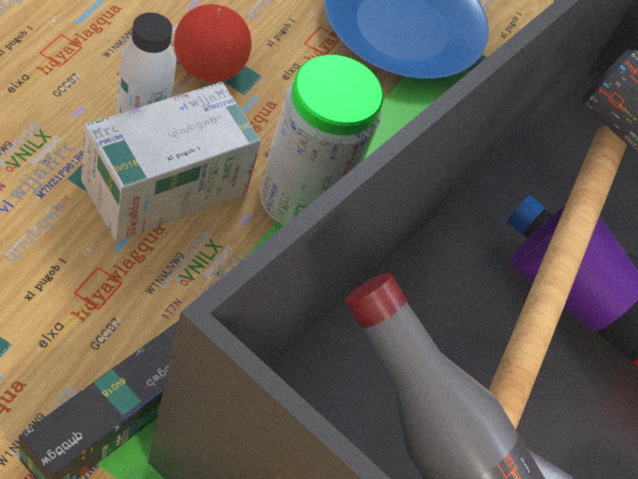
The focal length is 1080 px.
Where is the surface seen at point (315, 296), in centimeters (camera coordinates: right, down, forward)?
(-0.3, 4.1, 77.0)

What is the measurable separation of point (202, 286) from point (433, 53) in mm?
349

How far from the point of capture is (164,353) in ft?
2.491

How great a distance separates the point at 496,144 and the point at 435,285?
138mm

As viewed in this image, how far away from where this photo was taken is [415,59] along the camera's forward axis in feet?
3.370

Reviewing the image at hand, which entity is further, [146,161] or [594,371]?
[594,371]

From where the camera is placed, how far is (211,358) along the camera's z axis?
58.8 cm

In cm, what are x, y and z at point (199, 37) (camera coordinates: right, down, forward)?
(-10.2, -17.2, 91.7)

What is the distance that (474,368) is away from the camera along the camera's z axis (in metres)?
0.856

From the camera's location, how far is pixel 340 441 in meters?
0.560

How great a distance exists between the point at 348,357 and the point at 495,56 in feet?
0.846

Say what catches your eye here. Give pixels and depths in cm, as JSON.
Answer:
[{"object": "bottle", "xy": [147, 64], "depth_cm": 83.4}]

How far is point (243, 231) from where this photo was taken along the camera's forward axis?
34.88 inches

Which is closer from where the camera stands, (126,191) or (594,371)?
(126,191)

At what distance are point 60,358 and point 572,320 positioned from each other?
1.371ft

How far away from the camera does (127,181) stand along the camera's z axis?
0.798 metres

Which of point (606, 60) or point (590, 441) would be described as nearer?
point (590, 441)

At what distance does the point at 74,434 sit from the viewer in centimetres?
71.3
